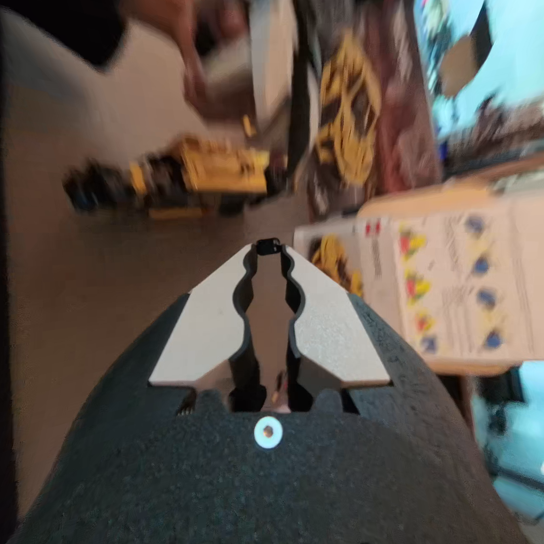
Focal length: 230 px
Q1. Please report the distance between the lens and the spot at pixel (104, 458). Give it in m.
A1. Around 0.049 meters.

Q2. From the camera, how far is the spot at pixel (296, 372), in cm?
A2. Around 7.4 centimeters.

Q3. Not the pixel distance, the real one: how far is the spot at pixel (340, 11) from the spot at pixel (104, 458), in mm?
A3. Around 295 millimeters.

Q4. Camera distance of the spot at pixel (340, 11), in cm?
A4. Around 18.5 centimeters.

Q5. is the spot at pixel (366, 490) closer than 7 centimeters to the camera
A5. Yes.

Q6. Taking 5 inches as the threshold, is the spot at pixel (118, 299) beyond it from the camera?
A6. Yes.

